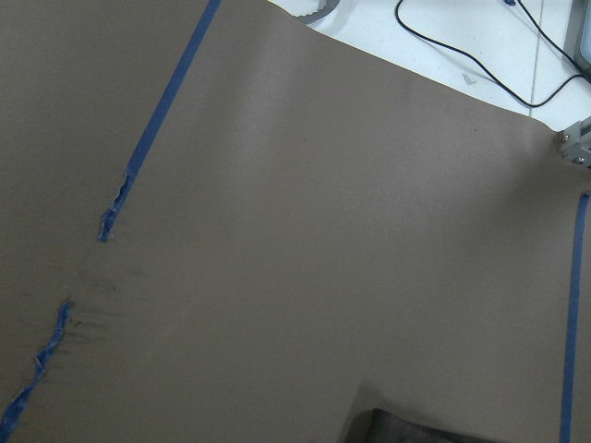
Along the optical axis, the point at column 366, row 262 is offset behind the point at column 189, row 362 by 0.052 metres.
The point at column 496, row 189 has a depth from the camera of 0.406 metres.
The distance separating the point at column 366, row 262 and the point at column 396, row 113 is roughly 0.151 metres.
Comparing the point at column 408, row 403 with the point at column 378, row 161, the nearer to the camera is the point at column 408, row 403.
The camera depth at the point at column 247, row 92 is 0.378 metres.
